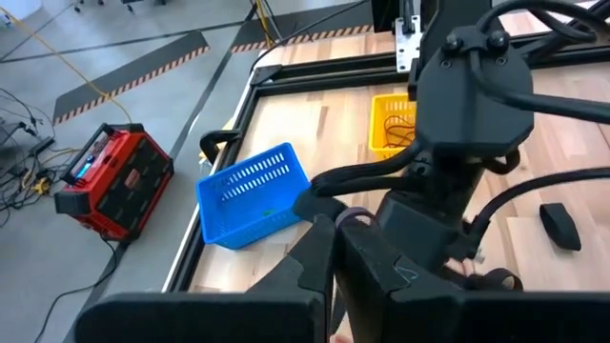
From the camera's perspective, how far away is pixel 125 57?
3.042m

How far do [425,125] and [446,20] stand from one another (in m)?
0.118

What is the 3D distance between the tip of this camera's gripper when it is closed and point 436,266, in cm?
10.4

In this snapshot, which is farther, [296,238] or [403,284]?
[296,238]

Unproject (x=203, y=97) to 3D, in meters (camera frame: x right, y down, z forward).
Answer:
(-0.758, -0.557, 2.241)

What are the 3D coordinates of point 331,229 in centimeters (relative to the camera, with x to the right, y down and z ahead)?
(0.7, 1.6, 9.2)

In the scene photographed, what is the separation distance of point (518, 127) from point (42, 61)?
4734mm

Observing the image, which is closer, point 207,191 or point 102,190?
point 207,191

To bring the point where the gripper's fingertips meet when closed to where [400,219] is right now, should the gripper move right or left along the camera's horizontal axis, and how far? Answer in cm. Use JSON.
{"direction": "right", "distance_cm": 4.7}

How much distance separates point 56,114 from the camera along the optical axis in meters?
2.668

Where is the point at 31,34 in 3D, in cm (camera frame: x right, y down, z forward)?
(-332.3, -168.1, 368.8)

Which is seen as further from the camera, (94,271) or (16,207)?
(16,207)

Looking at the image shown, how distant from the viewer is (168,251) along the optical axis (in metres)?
1.478

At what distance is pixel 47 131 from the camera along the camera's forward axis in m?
2.522

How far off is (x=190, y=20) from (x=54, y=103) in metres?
1.505

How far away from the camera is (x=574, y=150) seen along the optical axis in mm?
402

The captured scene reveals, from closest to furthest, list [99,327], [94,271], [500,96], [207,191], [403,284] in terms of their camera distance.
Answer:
[99,327], [403,284], [500,96], [207,191], [94,271]

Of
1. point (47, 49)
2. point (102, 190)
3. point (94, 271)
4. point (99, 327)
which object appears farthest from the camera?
point (47, 49)

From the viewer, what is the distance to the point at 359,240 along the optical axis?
83 millimetres

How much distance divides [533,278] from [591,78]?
34.9cm

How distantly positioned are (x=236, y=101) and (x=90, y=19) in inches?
135.14

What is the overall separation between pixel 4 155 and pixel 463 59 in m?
3.411

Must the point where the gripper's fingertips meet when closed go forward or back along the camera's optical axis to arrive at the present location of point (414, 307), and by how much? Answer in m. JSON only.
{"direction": "back", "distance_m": 0.062}

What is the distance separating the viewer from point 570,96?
454 mm

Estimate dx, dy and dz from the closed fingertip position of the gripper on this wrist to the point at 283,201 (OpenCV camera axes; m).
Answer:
(-0.046, 0.022, 0.354)

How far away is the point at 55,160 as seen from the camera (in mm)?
2230

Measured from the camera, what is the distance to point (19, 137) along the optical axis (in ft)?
8.473
